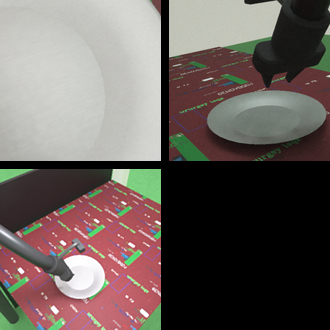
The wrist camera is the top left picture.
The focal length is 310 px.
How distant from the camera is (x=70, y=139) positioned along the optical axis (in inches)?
9.23

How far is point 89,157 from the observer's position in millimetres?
235

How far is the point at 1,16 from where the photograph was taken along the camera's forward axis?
0.23m

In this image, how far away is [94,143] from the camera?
0.779ft

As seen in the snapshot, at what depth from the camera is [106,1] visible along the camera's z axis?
0.24m

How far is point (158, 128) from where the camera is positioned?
0.23 meters

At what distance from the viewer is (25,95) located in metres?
0.23

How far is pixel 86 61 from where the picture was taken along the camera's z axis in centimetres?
24.2

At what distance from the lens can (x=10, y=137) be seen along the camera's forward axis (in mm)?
226
